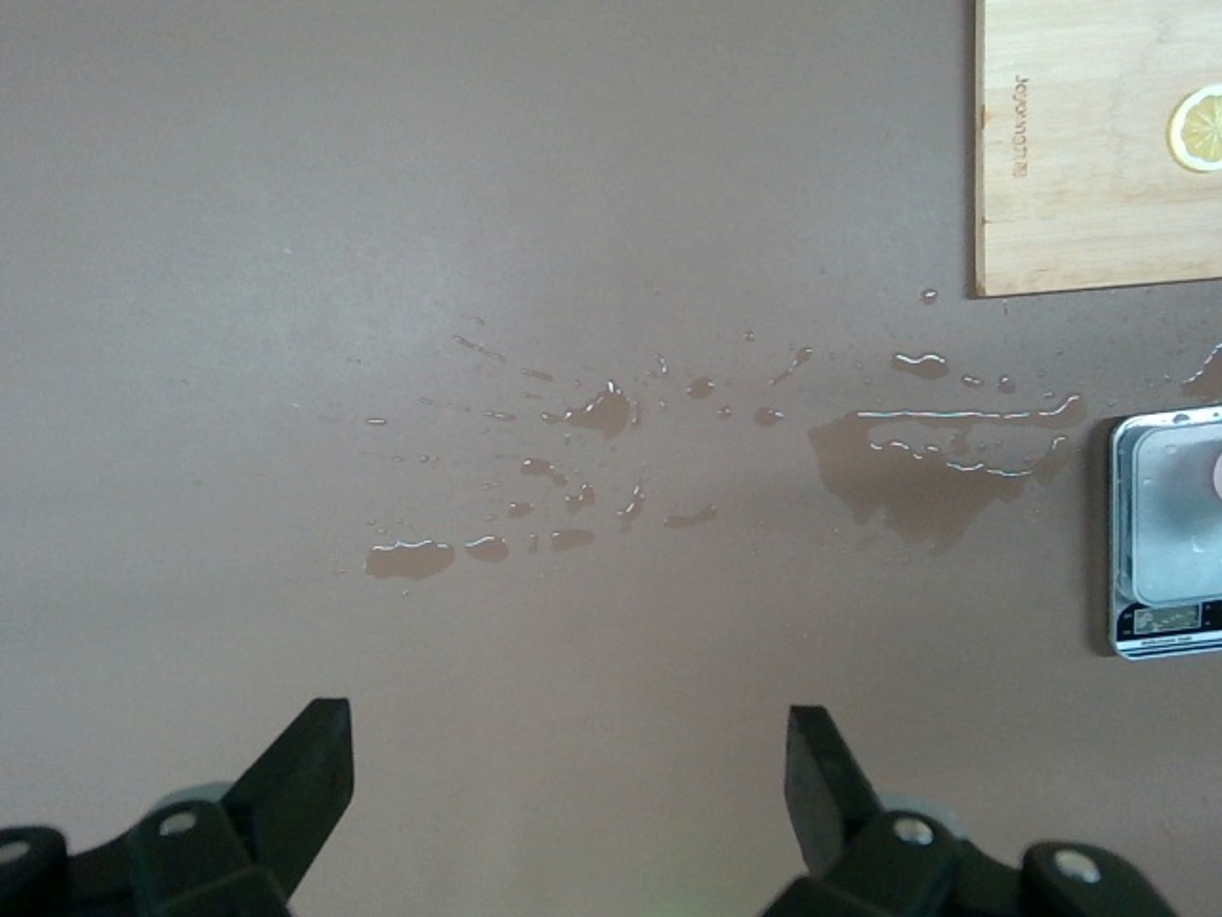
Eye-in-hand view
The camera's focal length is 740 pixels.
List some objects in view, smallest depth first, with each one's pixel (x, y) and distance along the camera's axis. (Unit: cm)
wooden cutting board: [1081, 184], 54.6 cm
digital kitchen scale: [1165, 591], 57.6 cm

